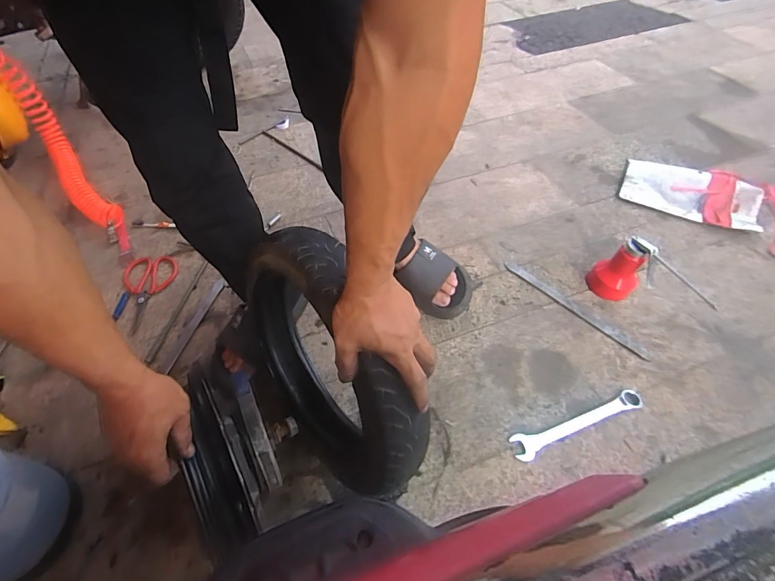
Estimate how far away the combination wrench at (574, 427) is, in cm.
68.7
